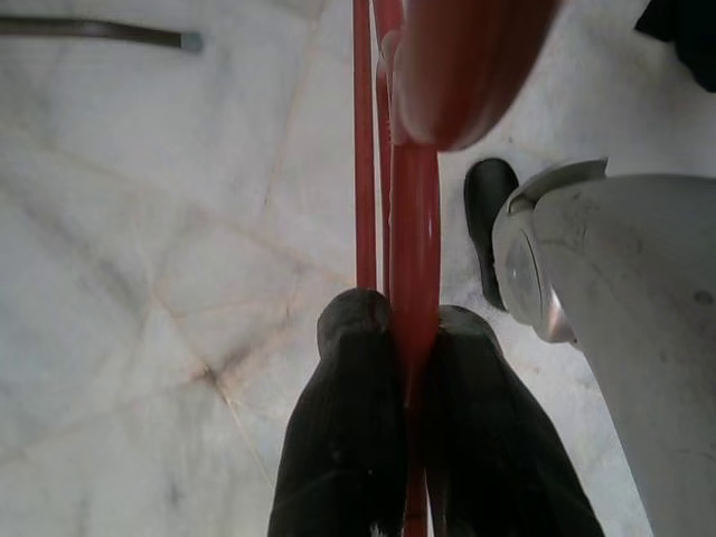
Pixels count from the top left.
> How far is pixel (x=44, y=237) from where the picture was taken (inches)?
26.9 in
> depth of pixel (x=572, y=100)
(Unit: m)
0.556 m
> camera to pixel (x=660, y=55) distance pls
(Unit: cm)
53.6 cm
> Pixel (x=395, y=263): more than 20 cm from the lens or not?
no
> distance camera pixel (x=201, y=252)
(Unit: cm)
64.6 cm
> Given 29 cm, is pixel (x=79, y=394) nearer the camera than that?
no
